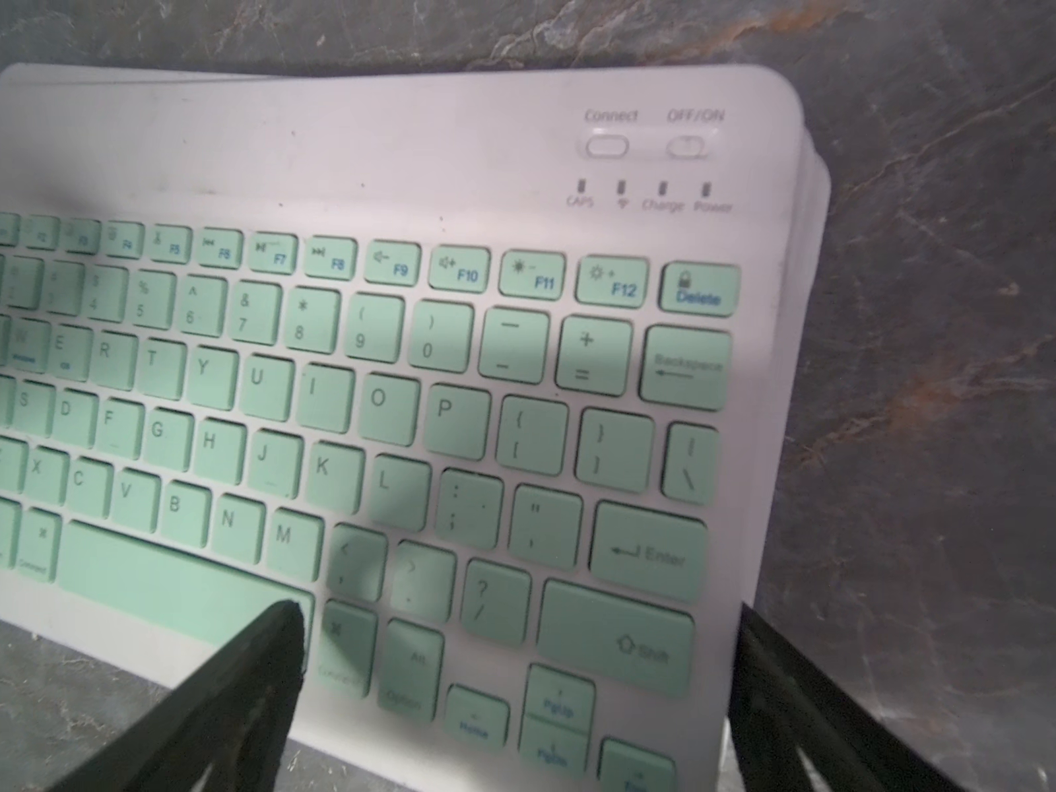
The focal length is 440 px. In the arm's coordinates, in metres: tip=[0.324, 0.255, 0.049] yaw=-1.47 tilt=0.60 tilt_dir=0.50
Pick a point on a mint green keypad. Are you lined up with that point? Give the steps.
Mint green keypad: at (441, 320)
Where the gripper would land if it went straight down: (510, 637)
Offset right in the image ~ -0.016 m
Offset up in the image ~ 0.065 m
Image right, in the arm's axes = (cos(yaw), sin(yaw)) = (cos(-1.47), sin(-1.47)) = (0.101, -0.995)
Image up, in the arm's axes = (-sin(yaw), cos(yaw)) = (0.995, 0.101)
Move = offset right * image right + offset up * image up = -0.016 * (0.101, -0.995) + 0.065 * (0.995, 0.101) = (0.063, 0.022) m
Goal = tip + move = (0.324, 0.255) + (0.063, 0.022) = (0.387, 0.277) m
Length of the move = sqrt(0.063**2 + 0.022**2) = 0.067 m
Lined up (within 0.02 m)? 0.067 >= 0.02, so no
